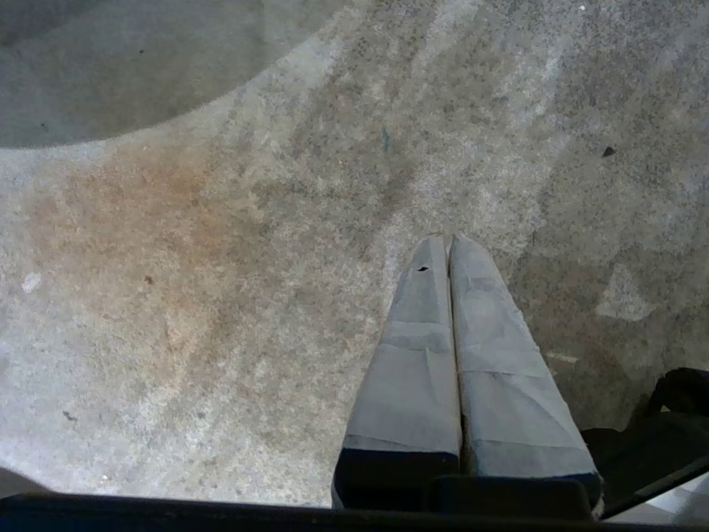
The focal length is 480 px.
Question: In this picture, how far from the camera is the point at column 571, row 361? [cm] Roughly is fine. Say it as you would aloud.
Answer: fifty-five centimetres

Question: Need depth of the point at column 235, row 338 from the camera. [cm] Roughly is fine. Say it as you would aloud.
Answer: fifty-nine centimetres

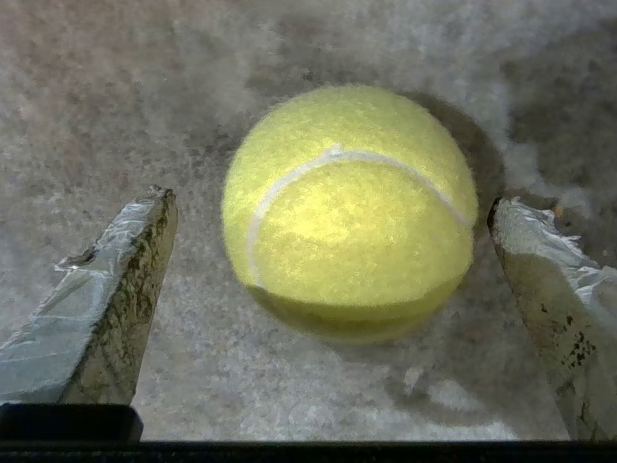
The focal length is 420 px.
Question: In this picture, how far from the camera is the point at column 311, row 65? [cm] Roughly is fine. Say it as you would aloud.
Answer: thirteen centimetres

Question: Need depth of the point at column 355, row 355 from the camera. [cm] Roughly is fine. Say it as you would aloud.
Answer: sixteen centimetres

